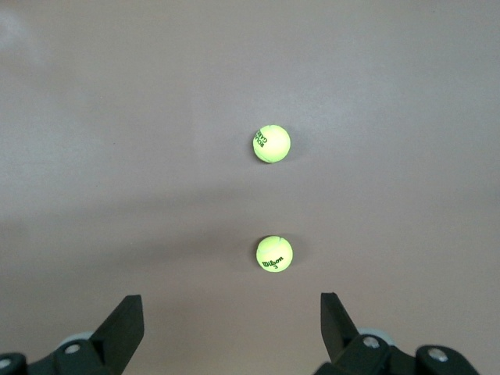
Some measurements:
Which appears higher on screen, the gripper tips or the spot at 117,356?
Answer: the gripper tips
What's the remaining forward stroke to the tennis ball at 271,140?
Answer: 0.377 meters
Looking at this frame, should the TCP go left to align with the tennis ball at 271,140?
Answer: nope
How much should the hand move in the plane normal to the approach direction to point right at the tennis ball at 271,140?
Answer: right 0.048 meters, then up 0.101 meters
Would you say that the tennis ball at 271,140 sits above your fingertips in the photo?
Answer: yep
